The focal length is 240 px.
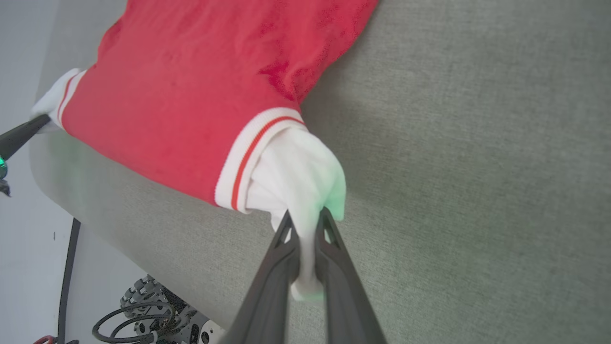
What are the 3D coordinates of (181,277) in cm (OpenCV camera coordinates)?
(-12.6, 10.9, 23.8)

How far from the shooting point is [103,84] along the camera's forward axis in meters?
0.232

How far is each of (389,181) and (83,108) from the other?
1.022 feet

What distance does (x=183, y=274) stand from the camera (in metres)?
0.237

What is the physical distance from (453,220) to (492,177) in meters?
0.034

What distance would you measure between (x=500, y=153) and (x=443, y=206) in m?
0.046

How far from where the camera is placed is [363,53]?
6.78 inches

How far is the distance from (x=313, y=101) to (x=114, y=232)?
299 millimetres

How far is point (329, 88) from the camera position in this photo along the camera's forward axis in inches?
7.05

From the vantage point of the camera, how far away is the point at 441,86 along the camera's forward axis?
0.152m

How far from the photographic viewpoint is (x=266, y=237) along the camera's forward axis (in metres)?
0.192

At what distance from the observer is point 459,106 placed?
0.484ft

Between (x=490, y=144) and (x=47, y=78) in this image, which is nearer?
(x=490, y=144)

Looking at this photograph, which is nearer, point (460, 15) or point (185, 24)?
point (460, 15)

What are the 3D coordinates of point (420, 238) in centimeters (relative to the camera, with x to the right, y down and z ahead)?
(7.5, 4.4, 15.1)

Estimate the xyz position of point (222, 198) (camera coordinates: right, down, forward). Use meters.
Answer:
(-0.042, 0.014, 0.123)

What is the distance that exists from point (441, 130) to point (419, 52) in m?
0.056

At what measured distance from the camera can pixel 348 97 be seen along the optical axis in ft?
0.568

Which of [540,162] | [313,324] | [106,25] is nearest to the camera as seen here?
[540,162]

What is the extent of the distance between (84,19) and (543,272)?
0.620m

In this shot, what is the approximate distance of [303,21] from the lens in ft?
0.519

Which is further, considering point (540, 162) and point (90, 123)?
point (90, 123)

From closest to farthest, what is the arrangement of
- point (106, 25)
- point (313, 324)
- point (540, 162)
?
point (540, 162) < point (313, 324) < point (106, 25)
